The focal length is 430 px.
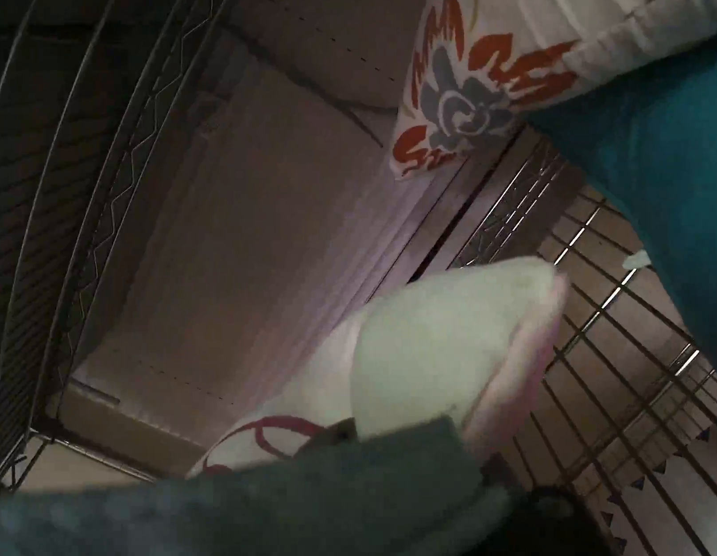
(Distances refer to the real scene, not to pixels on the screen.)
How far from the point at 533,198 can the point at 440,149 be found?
0.25 metres

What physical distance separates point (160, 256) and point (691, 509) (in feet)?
2.44

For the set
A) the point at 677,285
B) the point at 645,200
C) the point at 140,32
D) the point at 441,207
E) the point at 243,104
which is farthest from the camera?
the point at 441,207

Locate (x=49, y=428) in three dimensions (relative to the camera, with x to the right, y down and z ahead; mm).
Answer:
(-425, 201, 552)

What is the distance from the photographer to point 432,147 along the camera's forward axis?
238 millimetres

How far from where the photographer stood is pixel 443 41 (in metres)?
0.18

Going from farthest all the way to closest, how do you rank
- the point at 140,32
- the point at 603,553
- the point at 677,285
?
the point at 140,32
the point at 677,285
the point at 603,553

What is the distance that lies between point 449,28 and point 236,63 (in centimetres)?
41.4

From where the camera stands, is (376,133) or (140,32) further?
(376,133)

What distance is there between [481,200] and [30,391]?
625mm

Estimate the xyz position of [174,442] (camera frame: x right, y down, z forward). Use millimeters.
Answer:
(-323, 283, 734)

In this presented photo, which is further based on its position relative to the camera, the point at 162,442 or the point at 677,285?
the point at 162,442

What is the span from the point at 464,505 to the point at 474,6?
171 mm

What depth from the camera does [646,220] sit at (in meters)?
0.16

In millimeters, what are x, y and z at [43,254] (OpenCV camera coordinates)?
(-270, -21, 356)

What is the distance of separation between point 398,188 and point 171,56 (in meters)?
0.31

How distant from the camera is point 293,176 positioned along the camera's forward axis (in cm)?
57.5

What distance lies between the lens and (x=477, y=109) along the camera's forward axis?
196 mm

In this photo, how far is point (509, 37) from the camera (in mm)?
151

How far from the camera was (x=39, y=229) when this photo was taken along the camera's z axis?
0.33 meters

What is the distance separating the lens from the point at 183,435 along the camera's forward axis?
0.75 metres

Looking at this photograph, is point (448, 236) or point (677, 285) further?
point (448, 236)

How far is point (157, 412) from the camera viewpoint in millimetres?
726
